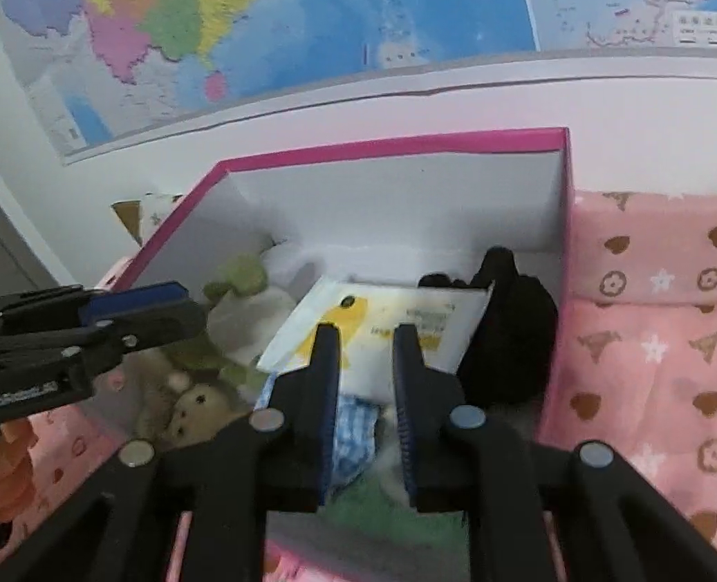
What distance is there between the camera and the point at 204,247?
1.171 feet

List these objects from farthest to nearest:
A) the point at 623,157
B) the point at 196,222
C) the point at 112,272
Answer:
the point at 112,272, the point at 196,222, the point at 623,157

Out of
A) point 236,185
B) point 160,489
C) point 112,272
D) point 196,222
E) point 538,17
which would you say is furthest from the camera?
point 112,272

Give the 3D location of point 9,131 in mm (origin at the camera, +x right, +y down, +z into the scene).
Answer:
(-832, -336, 696)

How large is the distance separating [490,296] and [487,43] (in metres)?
0.153

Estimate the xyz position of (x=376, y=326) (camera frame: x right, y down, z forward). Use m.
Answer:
(0.010, 0.021, 0.245)

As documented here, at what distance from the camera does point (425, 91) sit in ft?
0.879

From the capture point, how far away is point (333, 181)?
0.322 metres

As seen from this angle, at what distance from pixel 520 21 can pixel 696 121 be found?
0.130m

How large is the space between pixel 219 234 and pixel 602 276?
323 millimetres

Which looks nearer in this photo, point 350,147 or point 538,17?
point 538,17

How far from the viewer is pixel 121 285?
291mm

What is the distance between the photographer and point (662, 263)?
245mm

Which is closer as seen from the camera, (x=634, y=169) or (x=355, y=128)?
(x=634, y=169)

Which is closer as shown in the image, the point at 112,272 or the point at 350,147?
the point at 350,147

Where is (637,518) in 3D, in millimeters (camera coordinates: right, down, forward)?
(47, 41, 54)

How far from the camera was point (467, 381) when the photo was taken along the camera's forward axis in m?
0.211

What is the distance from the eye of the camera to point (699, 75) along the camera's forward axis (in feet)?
0.542

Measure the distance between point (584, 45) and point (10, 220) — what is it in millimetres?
1590

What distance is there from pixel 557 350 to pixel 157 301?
18.4 cm

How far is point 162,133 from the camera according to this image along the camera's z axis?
1.404ft

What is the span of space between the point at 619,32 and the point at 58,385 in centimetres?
32.0

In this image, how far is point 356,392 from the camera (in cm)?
21.8
